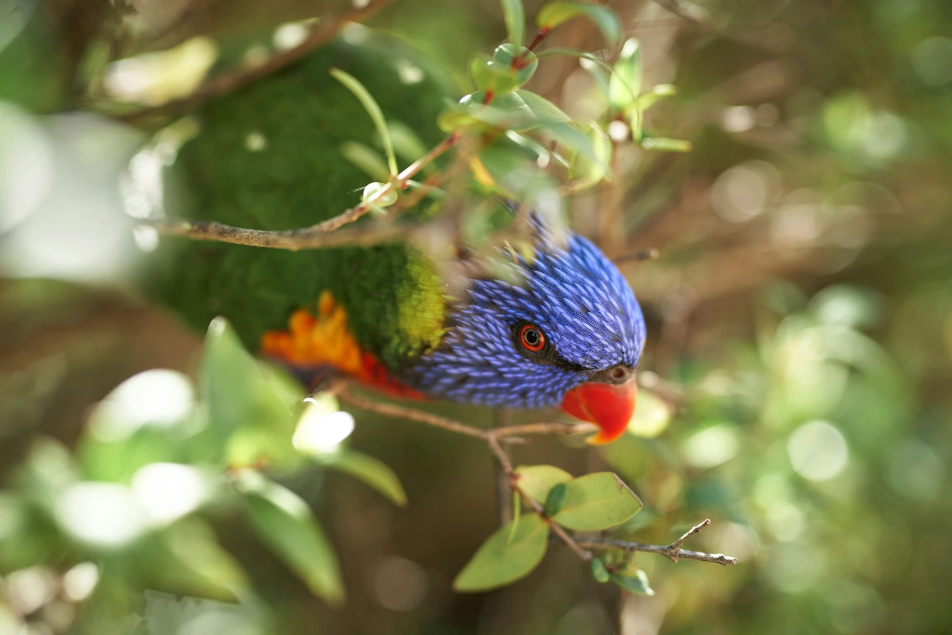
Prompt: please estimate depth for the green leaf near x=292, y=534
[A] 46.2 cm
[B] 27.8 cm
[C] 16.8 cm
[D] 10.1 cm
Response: C

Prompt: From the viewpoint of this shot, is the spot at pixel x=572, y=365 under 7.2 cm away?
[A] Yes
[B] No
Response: B

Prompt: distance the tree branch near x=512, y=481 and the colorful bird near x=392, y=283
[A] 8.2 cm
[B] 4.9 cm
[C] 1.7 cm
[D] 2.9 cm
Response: B

